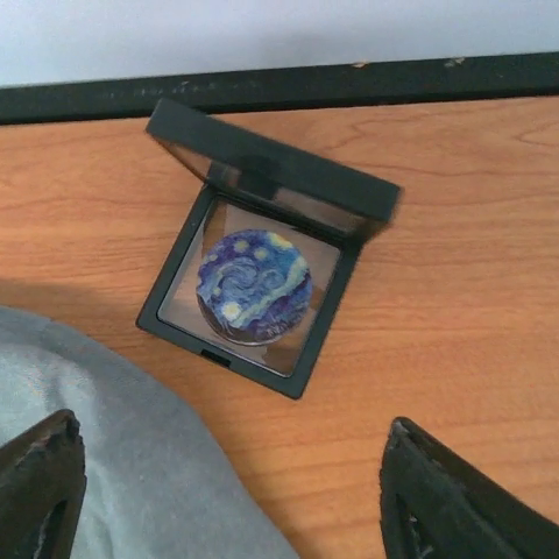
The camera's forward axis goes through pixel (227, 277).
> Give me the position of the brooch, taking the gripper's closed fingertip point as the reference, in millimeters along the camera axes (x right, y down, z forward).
(8, -28, 76)
